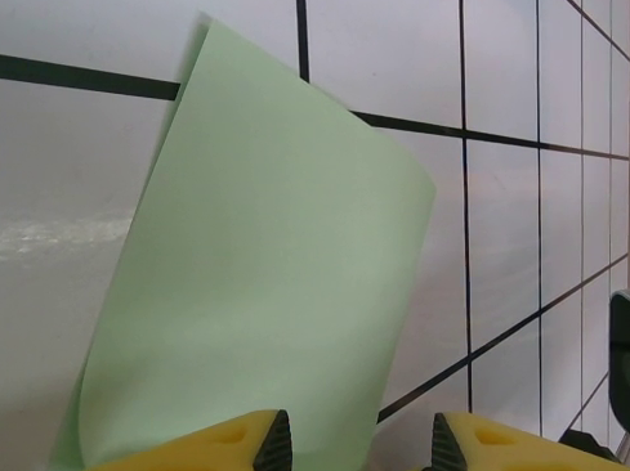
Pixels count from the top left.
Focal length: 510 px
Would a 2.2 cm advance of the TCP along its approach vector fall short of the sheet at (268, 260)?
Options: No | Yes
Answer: Yes
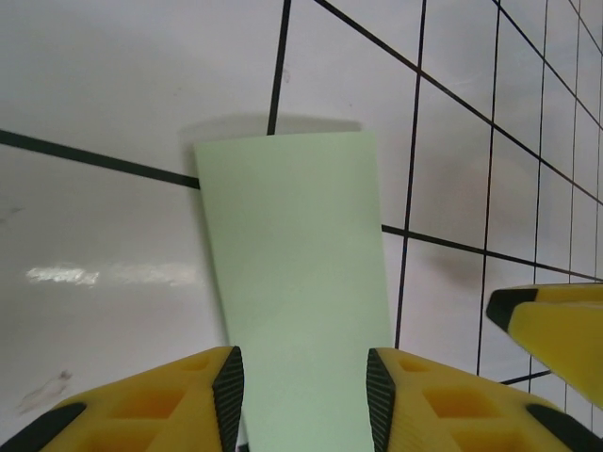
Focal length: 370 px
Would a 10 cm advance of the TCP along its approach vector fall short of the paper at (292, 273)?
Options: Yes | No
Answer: No
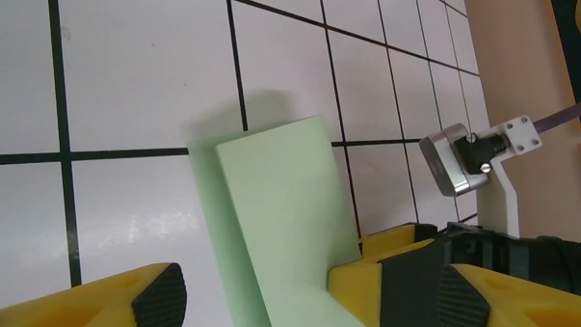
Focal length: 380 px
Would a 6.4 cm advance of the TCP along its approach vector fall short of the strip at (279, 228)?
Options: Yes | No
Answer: Yes
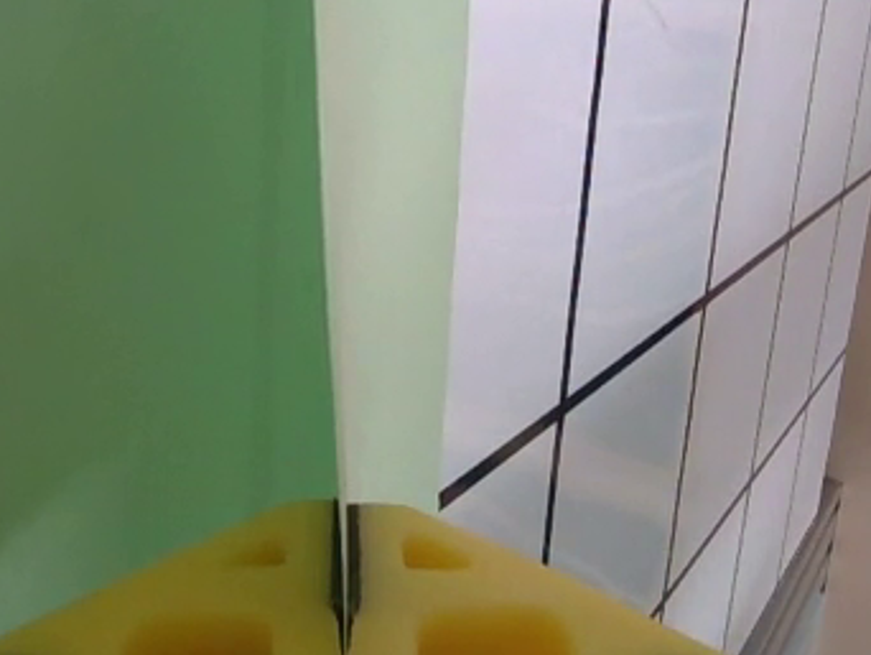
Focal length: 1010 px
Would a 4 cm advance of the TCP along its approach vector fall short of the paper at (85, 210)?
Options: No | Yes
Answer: No
